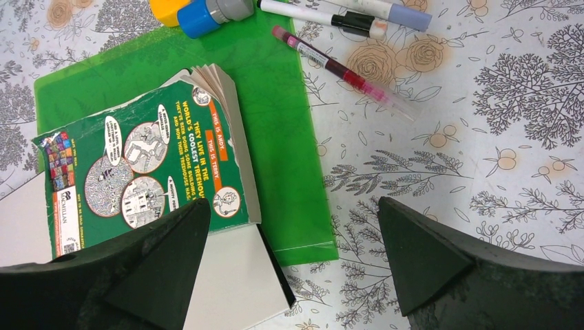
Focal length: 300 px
how far to the book at 153,154 from the fingertips
(Unit: m) -> 0.159 m
Could you estimate how far the green sheet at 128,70 is from the fingertips of the gripper (m)? -> 0.267 m
how far to the yellow block from the fingertips
(Unit: m) -> 0.240 m
